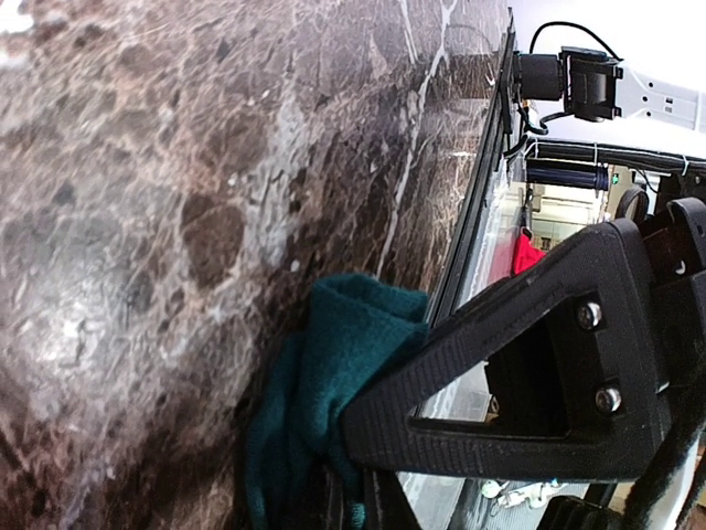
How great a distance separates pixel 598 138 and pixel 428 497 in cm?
69.5

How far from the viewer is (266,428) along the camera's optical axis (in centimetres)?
8.0

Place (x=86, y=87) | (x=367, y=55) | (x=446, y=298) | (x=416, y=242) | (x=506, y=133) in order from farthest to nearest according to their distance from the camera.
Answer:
(x=506, y=133) → (x=446, y=298) → (x=416, y=242) → (x=367, y=55) → (x=86, y=87)

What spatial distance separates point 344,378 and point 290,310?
0.021 meters

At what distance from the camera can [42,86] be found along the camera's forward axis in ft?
0.113

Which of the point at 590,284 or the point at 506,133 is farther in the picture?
the point at 506,133

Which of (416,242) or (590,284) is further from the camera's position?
(416,242)

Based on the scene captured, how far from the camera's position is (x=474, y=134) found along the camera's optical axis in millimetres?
255

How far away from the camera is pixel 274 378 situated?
0.085 meters

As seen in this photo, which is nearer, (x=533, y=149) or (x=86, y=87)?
(x=86, y=87)

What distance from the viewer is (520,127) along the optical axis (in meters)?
0.442

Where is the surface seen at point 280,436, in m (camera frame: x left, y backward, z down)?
(0.015, -0.082, 0.040)

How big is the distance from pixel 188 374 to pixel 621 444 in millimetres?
98

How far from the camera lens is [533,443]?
0.241ft

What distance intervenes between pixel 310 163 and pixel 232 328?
0.141 ft

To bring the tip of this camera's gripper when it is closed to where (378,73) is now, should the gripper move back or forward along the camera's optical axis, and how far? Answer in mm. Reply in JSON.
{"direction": "forward", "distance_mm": 23}

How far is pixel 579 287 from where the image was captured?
2.95 inches

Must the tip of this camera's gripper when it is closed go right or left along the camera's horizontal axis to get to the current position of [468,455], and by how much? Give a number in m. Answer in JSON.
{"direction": "right", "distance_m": 0.026}

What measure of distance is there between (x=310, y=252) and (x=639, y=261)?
83mm

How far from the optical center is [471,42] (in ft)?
0.759

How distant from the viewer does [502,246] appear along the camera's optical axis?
1.404 feet

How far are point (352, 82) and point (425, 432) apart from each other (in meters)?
0.094

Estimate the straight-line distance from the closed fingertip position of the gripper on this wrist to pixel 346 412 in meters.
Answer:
0.021

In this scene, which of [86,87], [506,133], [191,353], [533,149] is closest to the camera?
[86,87]

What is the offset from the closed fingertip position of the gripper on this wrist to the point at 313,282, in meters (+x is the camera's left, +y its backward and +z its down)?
(0.010, -0.007, -0.048)

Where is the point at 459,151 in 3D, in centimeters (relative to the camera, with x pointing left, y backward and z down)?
(-7.0, -21.7, -7.0)

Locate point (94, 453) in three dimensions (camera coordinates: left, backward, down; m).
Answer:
(0.040, -0.047, 0.030)
